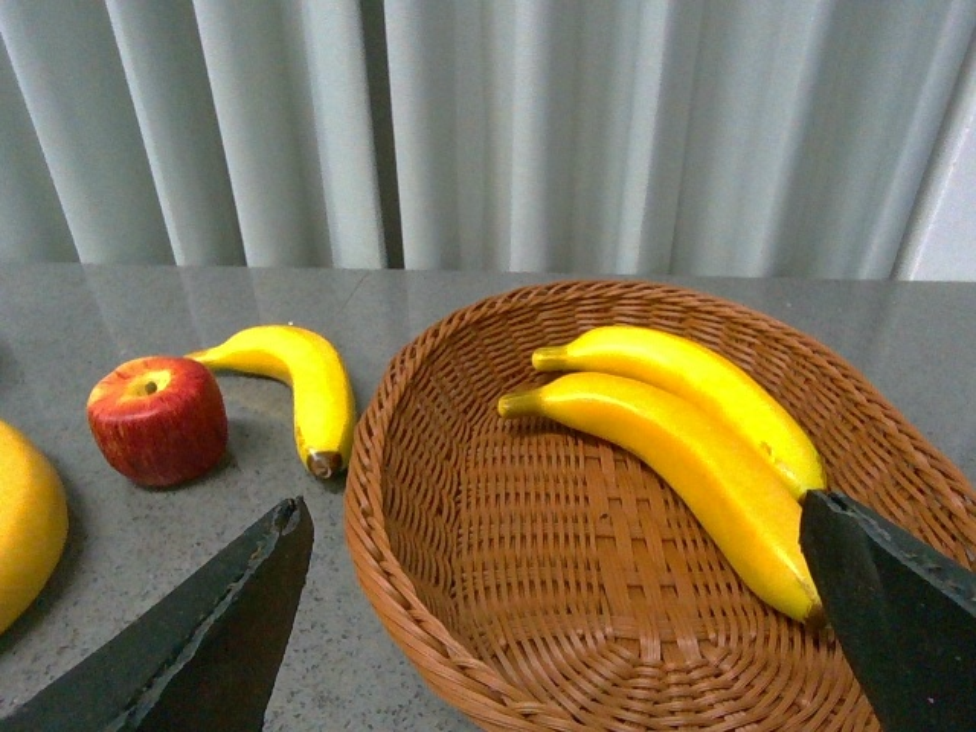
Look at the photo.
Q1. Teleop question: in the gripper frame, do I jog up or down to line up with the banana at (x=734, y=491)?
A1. down

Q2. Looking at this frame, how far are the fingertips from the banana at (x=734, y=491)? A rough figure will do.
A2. approximately 21 cm

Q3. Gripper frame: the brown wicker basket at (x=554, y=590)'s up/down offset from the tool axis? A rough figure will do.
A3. down 15 cm

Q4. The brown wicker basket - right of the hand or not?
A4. yes

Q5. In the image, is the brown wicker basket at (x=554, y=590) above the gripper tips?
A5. no

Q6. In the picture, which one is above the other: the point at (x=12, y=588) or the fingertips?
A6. the fingertips

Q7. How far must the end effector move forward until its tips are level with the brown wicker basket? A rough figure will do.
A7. approximately 11 cm

